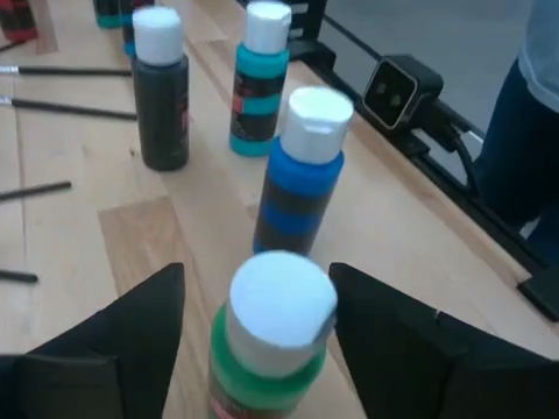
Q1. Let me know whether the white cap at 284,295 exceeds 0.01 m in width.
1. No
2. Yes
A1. 2

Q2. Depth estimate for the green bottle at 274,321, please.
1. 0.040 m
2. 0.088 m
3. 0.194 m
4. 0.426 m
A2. 2

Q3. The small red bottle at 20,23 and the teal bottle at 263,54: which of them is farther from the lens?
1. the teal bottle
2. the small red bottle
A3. 2

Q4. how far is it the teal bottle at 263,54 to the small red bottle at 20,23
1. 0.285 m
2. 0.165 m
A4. 1

